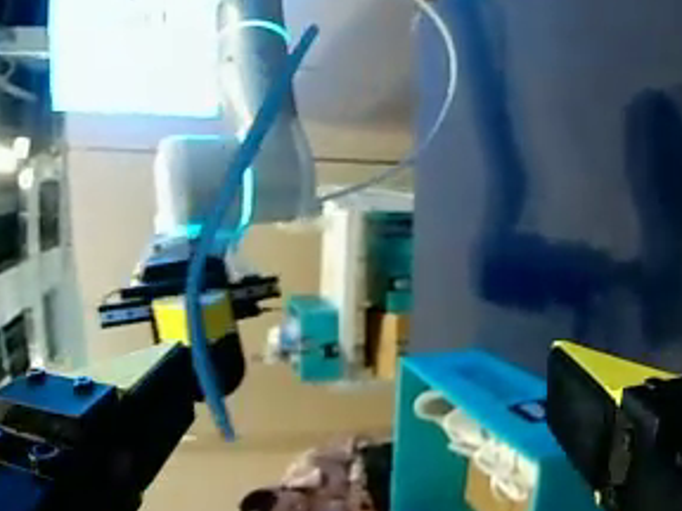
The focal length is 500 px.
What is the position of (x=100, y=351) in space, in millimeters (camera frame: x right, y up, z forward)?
(-1254, -548, 2402)

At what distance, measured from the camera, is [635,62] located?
43.1 cm

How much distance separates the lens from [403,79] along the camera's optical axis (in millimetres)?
2208

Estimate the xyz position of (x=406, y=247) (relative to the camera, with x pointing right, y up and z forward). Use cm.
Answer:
(26.1, 3.1, 201.1)

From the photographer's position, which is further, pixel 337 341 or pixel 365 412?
pixel 365 412

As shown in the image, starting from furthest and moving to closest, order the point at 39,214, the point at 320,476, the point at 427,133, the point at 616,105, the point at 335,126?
the point at 39,214 > the point at 335,126 > the point at 320,476 > the point at 427,133 > the point at 616,105

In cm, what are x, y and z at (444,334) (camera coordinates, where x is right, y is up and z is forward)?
(19.0, -15.3, 92.3)

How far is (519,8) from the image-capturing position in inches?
24.79

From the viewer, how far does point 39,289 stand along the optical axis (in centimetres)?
631.3

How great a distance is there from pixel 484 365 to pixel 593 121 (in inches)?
14.68

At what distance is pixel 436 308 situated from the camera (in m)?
0.95

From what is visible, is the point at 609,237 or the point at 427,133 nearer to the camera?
the point at 609,237

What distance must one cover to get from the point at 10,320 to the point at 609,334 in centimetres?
731.4

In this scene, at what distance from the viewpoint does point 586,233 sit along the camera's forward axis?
1.758 ft

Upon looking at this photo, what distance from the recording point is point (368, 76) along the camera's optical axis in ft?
7.12

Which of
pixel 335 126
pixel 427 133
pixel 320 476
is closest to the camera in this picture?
pixel 427 133

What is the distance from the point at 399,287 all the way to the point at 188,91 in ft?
3.60

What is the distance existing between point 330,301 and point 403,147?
2.685ft

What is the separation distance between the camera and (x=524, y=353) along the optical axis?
26.14 inches

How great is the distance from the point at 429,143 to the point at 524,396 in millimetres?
571

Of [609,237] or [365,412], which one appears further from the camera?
[365,412]

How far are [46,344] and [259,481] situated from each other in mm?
5630

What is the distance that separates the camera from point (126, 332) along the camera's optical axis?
2.39m
